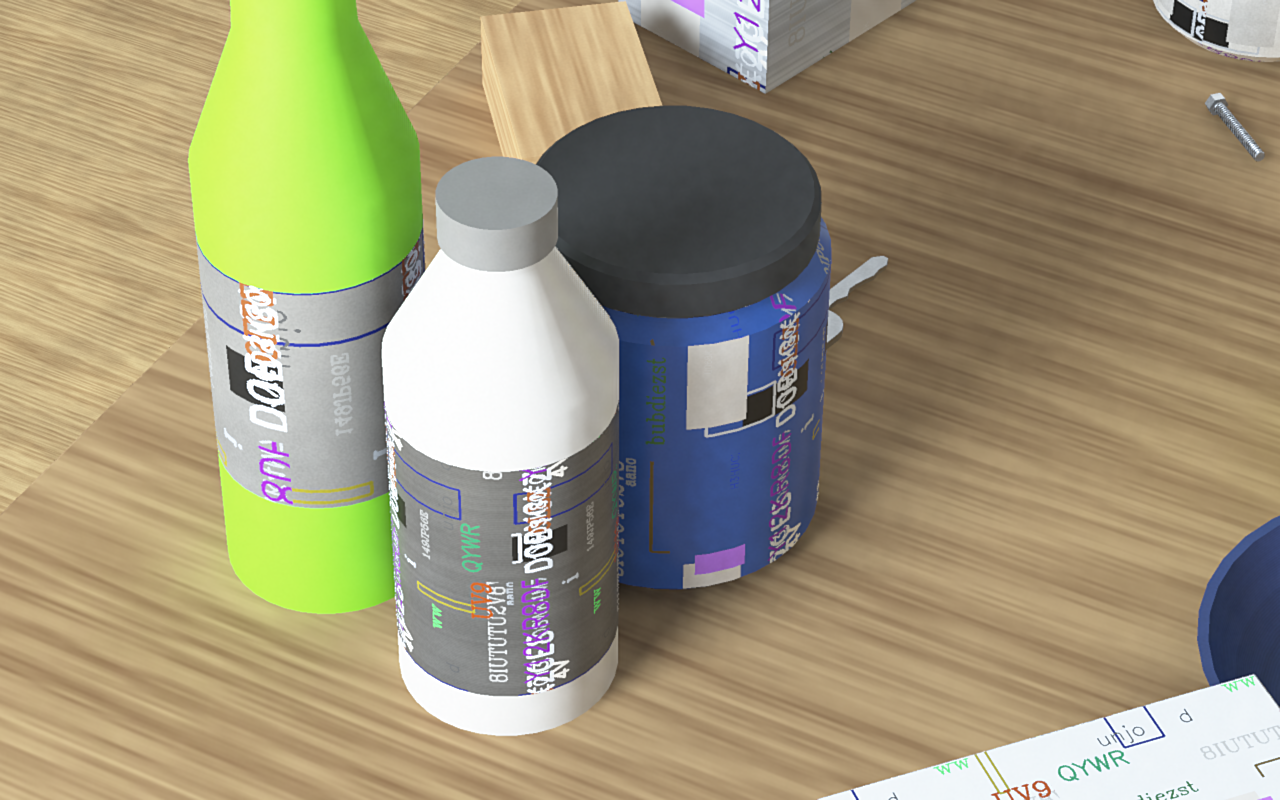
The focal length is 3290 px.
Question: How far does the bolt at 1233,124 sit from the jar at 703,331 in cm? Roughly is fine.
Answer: 30 cm

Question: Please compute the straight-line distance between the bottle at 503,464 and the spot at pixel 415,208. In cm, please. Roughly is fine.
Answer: 8 cm

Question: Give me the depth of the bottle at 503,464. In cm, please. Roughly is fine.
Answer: 82 cm

